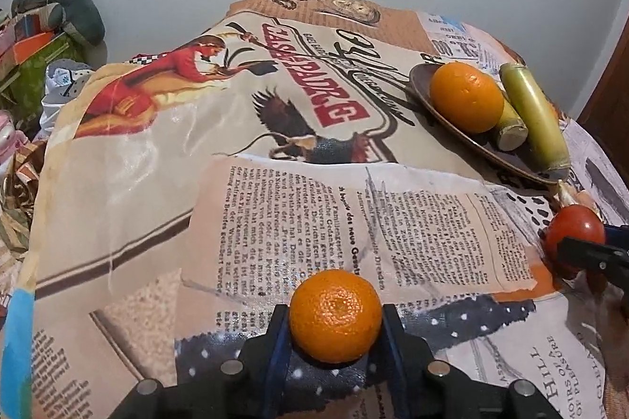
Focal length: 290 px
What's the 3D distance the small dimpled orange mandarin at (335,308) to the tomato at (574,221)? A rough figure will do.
I get 17 cm.
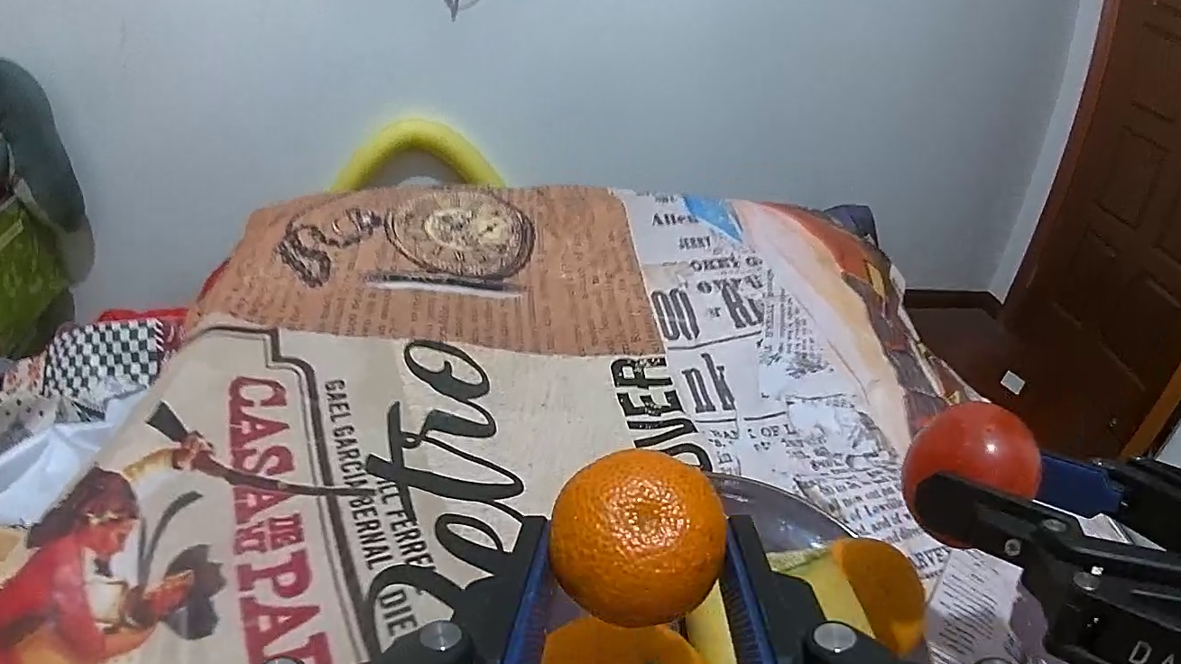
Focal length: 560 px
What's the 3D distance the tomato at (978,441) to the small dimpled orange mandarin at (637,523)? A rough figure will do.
I get 11 cm.
